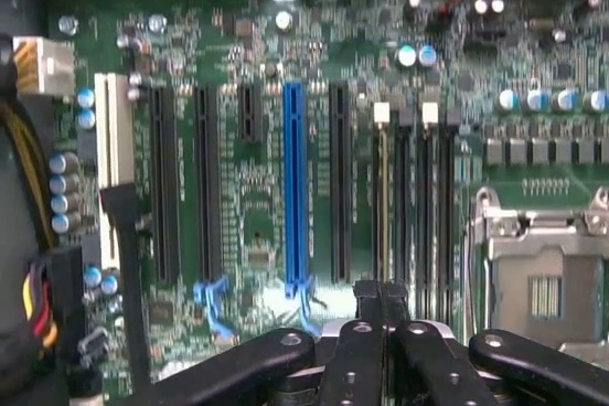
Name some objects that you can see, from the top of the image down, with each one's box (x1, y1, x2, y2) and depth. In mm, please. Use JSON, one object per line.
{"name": "blue capacitor", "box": [418, 45, 437, 67], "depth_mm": 195}
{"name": "white expansion slot", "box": [94, 73, 135, 269], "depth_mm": 191}
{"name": "black expansion slot", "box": [329, 83, 352, 282], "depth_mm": 198}
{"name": "blue expansion slot", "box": [282, 83, 309, 298], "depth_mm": 198}
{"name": "black expansion slot", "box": [237, 83, 264, 142], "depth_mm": 196}
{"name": "black expansion slot", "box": [194, 87, 223, 281], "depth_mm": 203}
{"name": "black expansion slot", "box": [148, 87, 180, 285], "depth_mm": 202}
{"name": "blue capacitor", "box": [76, 87, 95, 109], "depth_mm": 196}
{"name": "blue capacitor", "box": [524, 89, 548, 113], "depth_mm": 195}
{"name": "blue capacitor", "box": [77, 109, 96, 130], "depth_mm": 197}
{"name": "black memory slot", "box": [436, 126, 456, 324], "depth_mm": 199}
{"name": "black memory slot", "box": [393, 126, 413, 282], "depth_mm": 204}
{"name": "black expansion slot", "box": [416, 128, 436, 319], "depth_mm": 201}
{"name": "black memory slot", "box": [371, 131, 385, 280], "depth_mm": 205}
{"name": "blue capacitor", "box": [83, 266, 103, 289], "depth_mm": 201}
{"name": "blue capacitor", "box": [100, 275, 119, 296], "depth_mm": 200}

